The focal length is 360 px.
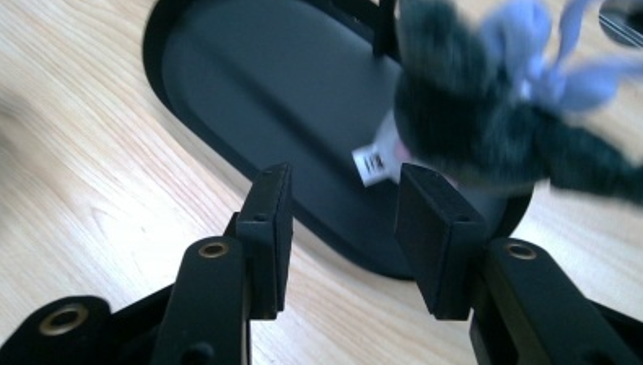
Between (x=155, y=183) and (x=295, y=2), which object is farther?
(x=295, y=2)

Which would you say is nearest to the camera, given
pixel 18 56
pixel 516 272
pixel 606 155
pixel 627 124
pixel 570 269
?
pixel 516 272

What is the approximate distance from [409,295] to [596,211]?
0.474ft

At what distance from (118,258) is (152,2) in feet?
0.691

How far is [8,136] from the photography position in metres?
0.274

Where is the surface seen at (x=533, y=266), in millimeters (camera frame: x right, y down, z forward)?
(39, 16, 66)

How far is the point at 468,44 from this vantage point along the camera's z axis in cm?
10.9

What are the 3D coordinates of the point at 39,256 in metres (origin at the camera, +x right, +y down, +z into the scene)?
(-0.205, 0.054, 0.253)

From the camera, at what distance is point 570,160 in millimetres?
118

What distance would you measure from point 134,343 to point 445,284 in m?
0.062

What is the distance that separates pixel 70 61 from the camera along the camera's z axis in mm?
286

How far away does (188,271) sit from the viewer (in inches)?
2.52

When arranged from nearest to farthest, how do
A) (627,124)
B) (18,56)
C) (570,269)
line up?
(570,269)
(627,124)
(18,56)

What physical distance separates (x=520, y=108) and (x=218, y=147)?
203 mm

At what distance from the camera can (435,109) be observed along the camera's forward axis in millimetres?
131

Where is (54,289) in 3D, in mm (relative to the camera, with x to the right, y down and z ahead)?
(-189, 76, 247)

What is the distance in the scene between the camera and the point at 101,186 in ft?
0.859

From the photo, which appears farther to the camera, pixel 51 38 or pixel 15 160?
pixel 51 38

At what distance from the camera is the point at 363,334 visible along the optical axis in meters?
0.234

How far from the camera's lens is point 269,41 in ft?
0.922

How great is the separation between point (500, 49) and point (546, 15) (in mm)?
16

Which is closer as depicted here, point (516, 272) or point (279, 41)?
point (516, 272)
